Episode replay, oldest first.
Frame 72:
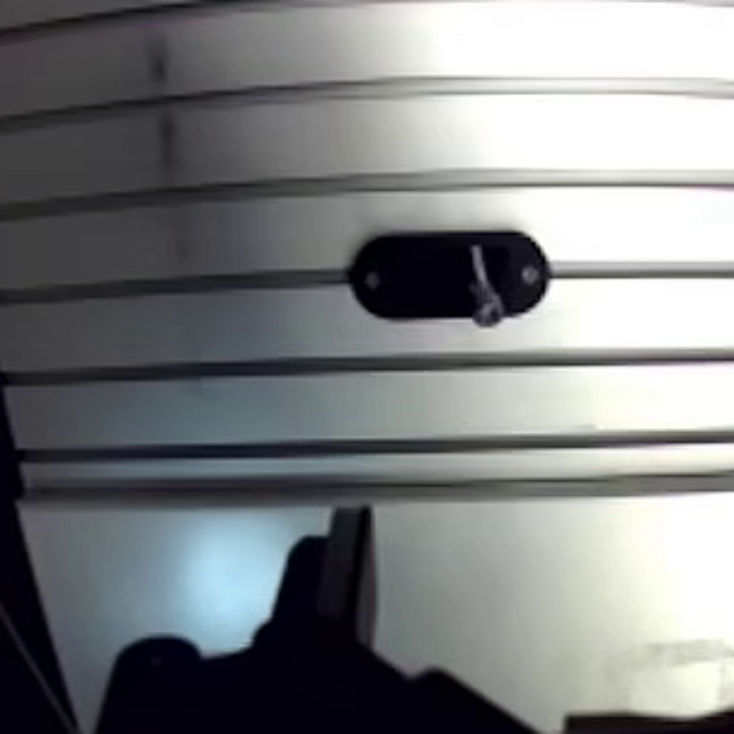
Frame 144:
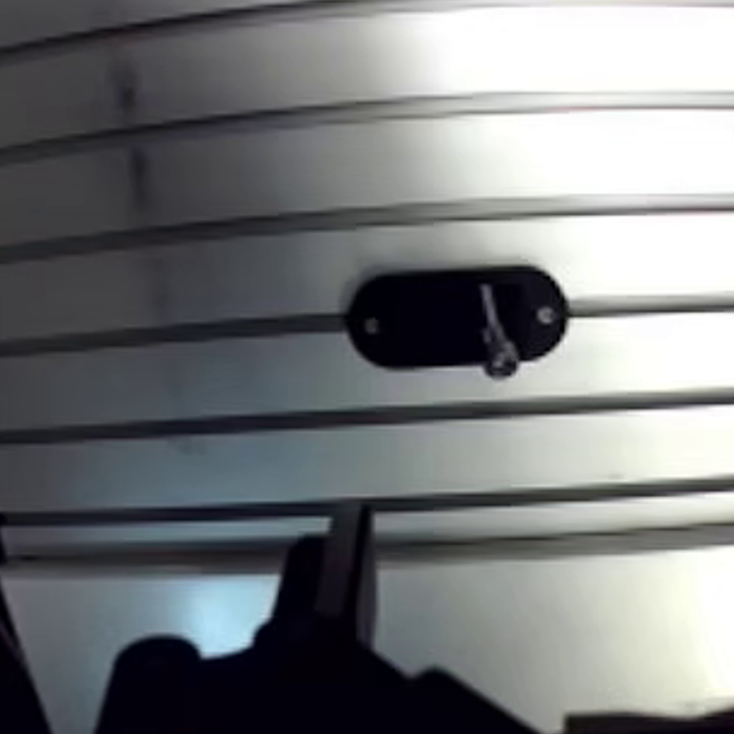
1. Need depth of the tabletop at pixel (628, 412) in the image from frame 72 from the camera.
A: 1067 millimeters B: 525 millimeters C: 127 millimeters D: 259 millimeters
B
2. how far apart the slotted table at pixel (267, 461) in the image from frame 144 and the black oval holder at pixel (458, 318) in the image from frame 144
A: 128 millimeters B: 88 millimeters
A
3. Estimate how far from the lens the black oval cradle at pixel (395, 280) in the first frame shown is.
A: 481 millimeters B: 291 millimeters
A
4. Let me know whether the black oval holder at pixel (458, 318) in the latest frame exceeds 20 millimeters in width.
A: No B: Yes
B
